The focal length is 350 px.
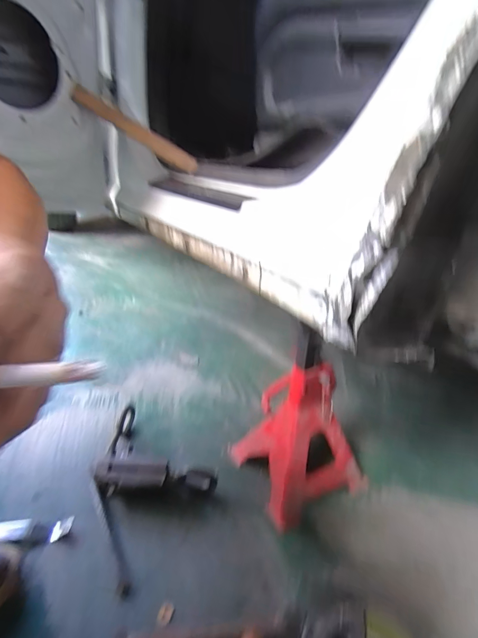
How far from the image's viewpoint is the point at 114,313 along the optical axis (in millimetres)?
1241

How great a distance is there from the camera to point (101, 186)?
3.418 ft

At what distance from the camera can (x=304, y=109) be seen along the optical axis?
2.009 feet

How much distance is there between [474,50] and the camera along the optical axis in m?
0.165

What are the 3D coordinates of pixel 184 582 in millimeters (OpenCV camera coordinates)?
(-78, 375, 498)

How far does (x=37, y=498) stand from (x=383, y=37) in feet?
2.968

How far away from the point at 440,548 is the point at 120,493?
0.533 metres

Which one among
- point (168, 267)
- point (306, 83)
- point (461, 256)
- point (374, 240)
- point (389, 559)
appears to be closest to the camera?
point (374, 240)

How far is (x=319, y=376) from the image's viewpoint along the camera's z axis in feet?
1.843

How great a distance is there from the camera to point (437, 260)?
374mm

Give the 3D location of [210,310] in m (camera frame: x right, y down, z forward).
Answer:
(-0.106, -0.031, 1.318)

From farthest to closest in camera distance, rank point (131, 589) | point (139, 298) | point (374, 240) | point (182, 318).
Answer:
point (139, 298) > point (182, 318) > point (131, 589) > point (374, 240)

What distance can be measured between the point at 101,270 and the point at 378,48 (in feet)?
4.998

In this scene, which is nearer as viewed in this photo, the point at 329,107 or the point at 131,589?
the point at 131,589

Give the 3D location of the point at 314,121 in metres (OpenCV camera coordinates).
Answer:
(0.119, -0.310, 0.551)

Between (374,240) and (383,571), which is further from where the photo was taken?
(383,571)

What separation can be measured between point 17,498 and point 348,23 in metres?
0.940

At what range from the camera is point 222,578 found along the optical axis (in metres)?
0.506

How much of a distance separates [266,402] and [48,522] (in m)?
0.399

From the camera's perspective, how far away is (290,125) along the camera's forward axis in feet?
2.062

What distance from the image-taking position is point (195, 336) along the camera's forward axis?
1.112 meters

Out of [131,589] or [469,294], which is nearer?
[469,294]

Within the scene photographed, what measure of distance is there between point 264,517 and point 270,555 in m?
0.059
